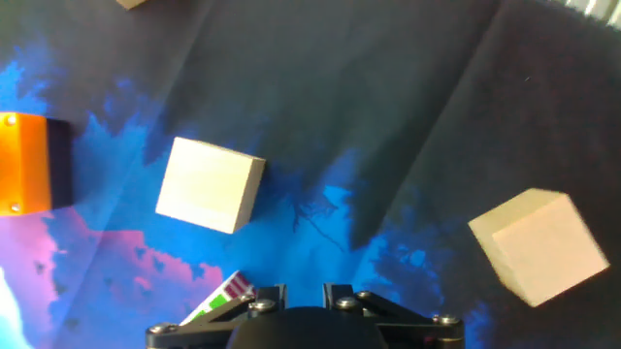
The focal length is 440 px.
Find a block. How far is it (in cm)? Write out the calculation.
Pixel: (539, 246)
Edges: (513, 199), (565, 290)
Apparent size = √((565 − 513)² + (290 − 199)²) = 105 px
True size ≈ 7.5 cm
Depth = focal length × true size ÷ apparent size = 440 × 7.5 ÷ 105 = 31.4 cm
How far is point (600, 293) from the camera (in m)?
0.357
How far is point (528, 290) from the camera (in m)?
0.305
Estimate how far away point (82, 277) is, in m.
0.400
